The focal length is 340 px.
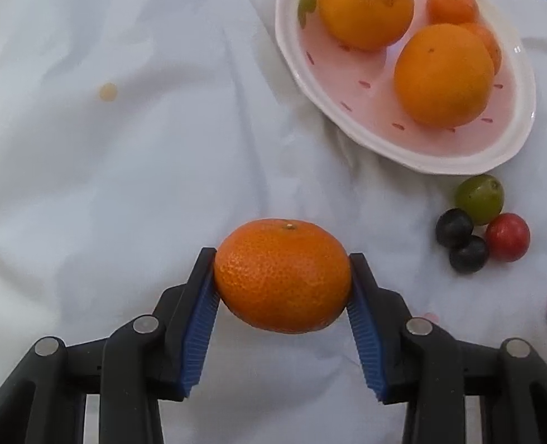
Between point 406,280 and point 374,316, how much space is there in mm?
105

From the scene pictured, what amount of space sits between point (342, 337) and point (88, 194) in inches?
5.97

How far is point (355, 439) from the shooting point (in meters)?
0.149

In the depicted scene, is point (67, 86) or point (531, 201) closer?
point (67, 86)

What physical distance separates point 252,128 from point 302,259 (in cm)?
10.2

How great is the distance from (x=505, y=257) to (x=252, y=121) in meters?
0.173

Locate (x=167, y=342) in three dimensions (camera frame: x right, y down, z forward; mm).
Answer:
(-26, 30, 78)

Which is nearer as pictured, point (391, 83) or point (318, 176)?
point (318, 176)

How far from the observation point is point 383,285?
0.588 feet

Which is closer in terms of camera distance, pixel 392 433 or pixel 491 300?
pixel 392 433

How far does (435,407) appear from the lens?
0.182 ft

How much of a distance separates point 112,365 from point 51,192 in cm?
13.6

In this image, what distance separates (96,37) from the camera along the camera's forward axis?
0.171 metres

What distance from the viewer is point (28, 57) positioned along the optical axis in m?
0.165

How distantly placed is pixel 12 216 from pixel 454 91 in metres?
0.258

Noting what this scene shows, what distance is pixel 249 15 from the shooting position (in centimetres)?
19.4

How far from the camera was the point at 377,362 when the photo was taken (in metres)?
0.075

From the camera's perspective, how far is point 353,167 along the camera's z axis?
0.615 feet

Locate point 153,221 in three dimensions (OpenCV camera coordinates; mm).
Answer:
(-59, 1, 162)

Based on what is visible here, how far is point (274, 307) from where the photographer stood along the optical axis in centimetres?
9.7

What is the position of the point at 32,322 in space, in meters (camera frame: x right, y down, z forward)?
(-0.125, 0.058, 0.143)
